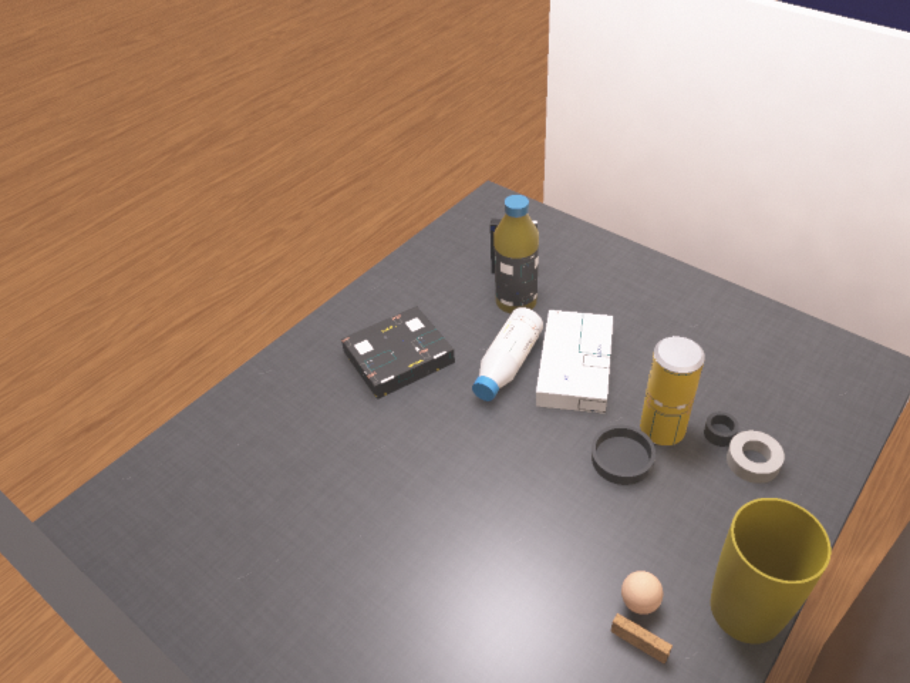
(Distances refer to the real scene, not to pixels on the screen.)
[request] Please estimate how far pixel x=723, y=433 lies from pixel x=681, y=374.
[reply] 0.125 metres
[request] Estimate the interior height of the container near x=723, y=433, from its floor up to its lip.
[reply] 0.016 metres
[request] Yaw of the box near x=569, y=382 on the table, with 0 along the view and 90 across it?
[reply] 14 deg
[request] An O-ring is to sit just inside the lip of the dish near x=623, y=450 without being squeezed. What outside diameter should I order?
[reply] 0.063 metres
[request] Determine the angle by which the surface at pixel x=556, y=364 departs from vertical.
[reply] 90 deg
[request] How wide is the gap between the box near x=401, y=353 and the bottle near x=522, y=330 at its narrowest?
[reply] 0.041 metres
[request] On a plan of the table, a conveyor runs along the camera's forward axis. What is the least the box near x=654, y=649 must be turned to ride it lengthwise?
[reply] 51 deg
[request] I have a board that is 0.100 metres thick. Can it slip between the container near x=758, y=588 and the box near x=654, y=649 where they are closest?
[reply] no
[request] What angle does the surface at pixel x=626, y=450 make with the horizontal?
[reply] 0 deg
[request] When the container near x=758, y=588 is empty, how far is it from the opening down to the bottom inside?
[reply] 0.130 metres
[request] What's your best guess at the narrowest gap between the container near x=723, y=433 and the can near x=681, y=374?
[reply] 0.021 metres
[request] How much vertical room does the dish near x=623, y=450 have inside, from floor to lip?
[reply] 0.015 metres
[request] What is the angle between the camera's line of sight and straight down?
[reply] 45 deg
